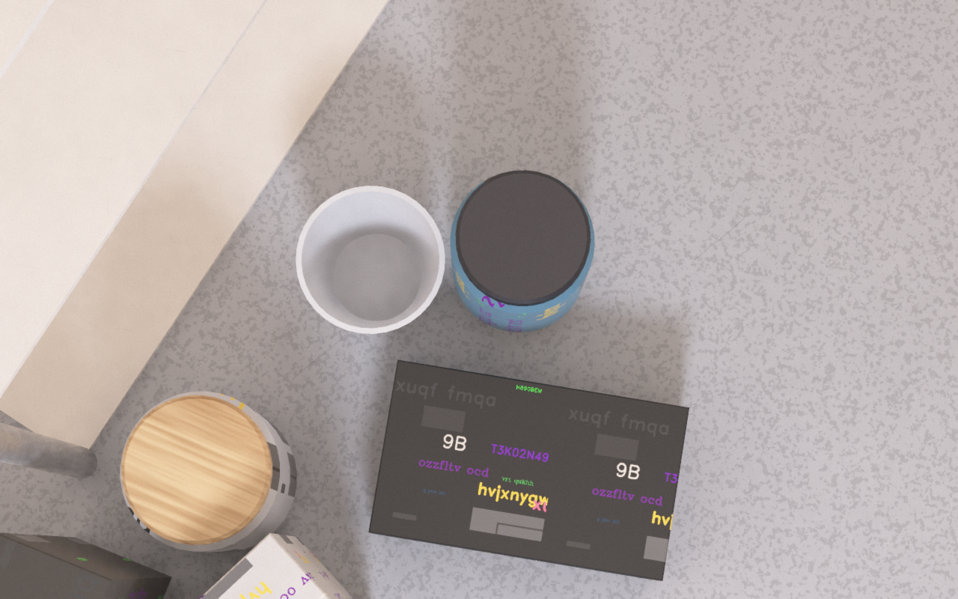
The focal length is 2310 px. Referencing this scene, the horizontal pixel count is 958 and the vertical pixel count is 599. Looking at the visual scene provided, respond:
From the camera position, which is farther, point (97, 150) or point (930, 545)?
point (930, 545)

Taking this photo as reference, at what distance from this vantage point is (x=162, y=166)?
52.22 inches

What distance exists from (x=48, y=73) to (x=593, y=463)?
38.4 centimetres

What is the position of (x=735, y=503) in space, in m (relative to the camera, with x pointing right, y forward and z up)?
(0.146, 1.310, -0.116)

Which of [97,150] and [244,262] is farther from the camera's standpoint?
[244,262]

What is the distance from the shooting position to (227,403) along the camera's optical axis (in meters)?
1.180

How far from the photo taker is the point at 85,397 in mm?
1311

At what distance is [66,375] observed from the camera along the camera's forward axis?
1313 millimetres

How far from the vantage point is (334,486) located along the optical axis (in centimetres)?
131.1

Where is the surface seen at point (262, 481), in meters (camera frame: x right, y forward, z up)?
(-0.110, 1.174, -0.093)

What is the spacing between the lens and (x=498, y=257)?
1199 mm

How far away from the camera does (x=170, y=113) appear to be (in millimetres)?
1045

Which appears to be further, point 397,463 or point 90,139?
point 397,463

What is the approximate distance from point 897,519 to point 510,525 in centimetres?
22.8

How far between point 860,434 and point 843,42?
22.8 cm

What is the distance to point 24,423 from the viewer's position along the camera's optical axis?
1.310 m

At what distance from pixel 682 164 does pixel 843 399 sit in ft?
0.535

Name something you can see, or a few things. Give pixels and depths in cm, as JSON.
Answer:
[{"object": "box", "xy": [529, 470], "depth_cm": 125.6}, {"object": "jar", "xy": [521, 250], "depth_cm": 119.9}]
